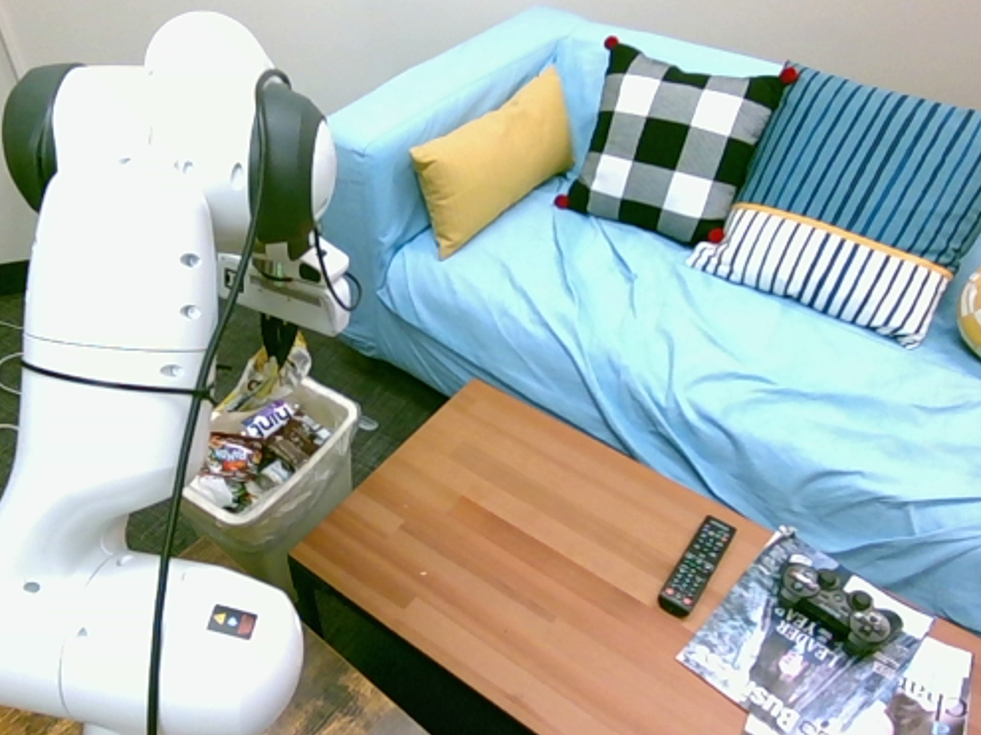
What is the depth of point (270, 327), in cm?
110.9
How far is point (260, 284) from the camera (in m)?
1.07
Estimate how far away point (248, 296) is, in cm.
108.4
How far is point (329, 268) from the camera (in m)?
1.01
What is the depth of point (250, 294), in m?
1.08
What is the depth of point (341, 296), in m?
1.04
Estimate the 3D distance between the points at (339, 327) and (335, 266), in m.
0.09
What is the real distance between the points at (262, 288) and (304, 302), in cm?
6.6
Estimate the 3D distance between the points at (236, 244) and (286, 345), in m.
0.25
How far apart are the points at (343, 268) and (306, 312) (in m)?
0.08
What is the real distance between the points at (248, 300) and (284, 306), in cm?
5.9
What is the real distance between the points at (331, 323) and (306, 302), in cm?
4.7
